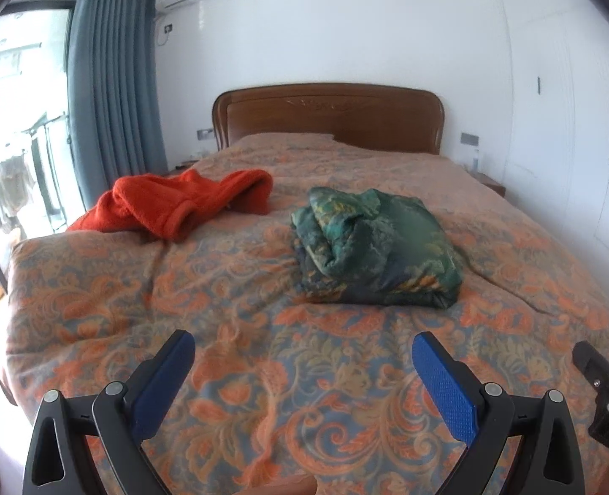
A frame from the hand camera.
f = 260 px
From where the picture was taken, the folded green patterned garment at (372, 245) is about 32.9 centimetres away.
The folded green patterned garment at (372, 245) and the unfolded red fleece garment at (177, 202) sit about 46.2 centimetres from each other.
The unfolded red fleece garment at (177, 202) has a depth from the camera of 56.2 centimetres.
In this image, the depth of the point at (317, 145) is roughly 151.1 centimetres.
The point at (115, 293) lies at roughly 34.5 centimetres from the camera.
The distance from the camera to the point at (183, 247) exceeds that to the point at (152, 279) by 9.2 centimetres.
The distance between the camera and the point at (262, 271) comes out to 43.4 centimetres.
